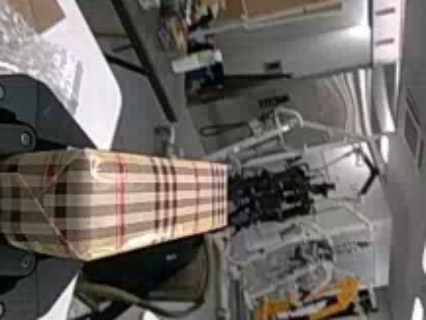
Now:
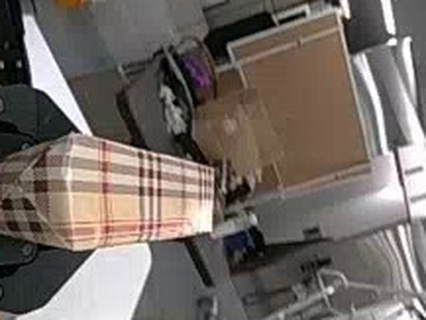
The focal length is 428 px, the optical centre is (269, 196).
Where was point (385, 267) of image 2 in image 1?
[341, 109]
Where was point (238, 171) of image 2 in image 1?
[203, 0]
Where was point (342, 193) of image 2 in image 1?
[308, 29]
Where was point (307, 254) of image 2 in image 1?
[266, 89]
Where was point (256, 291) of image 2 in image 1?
[213, 124]
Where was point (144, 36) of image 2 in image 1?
out of view
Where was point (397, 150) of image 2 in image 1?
out of view
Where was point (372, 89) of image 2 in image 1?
out of view
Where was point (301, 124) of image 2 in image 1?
out of view
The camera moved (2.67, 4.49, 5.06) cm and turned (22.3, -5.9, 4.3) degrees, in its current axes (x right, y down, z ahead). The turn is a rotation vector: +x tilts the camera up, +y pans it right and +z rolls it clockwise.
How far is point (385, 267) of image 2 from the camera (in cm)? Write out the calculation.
Same point in image 1: (341, 109)
Lens distortion: small
Corrected for the turn = (341, 109) rotated by (-22.3, 5.9, -4.3) degrees = (387, 271)
Parallax in y = 271 - 267 = 4 px, too small to triangulate
Estimated depth: about 548.7 cm
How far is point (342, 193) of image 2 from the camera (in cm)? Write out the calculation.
Same point in image 1: (308, 29)
Lens distortion: small
Corrected for the turn = (308, 29) rotated by (-22.3, 5.9, -4.3) degrees = (343, 198)
Parallax in y = 198 - 193 = 5 px, too small to triangulate
Estimated depth: about 598.4 cm
